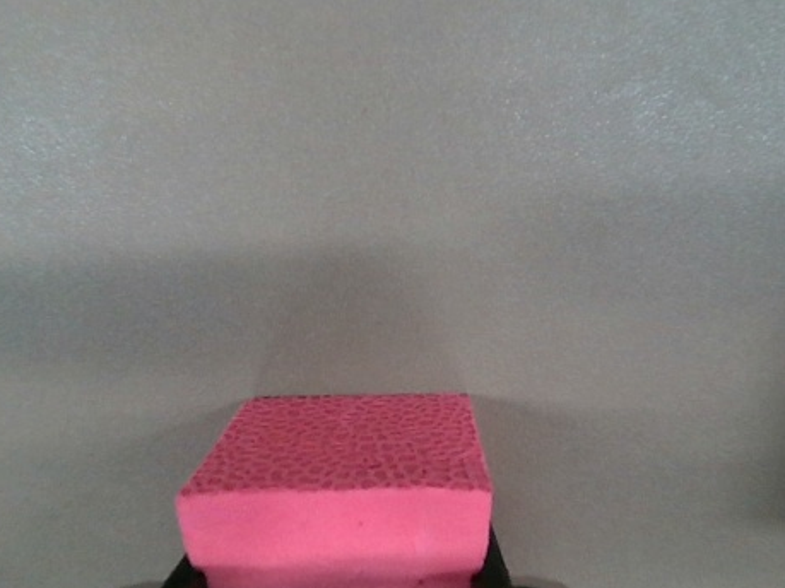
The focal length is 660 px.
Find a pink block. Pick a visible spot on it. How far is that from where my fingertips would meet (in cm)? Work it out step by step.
Where the fingertips would meet: pixel (348, 542), depth ≈ 16.4 cm
Pink block: pixel (337, 511), depth ≈ 11.7 cm
Forward = object depth - fingertip depth = 11.7 - 16.4 = -4.7 cm
Right of the fingertips ≈ 0.1 cm
Down from the fingertips ≈ -2.2 cm
Straight-line distance = √(forward² + right² + down²) = √((-4.7)² + 0.1² + (-2.2)²) = 5.2 cm
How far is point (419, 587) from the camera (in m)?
0.120
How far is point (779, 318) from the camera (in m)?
0.170
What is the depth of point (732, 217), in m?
0.166
